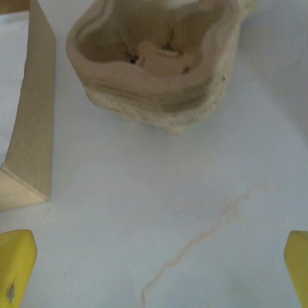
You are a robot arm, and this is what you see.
Q: How far does the arm still need to advance before the fingertips are even with the cardboard box at [33, 122]? Answer in cm. Format: JSON
A: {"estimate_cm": 11.1}
Q: How far are the tips of the gripper jaws from the pulp cup carrier at [158, 58]? Answer in cm. Format: JSON
A: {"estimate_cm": 14.5}
Q: Aligning with the cardboard box at [33, 122]. Lateral correction? Vertical correction? Answer in cm. Format: JSON Use signs: + is right and down.
A: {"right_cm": -9.6, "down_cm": -0.8}
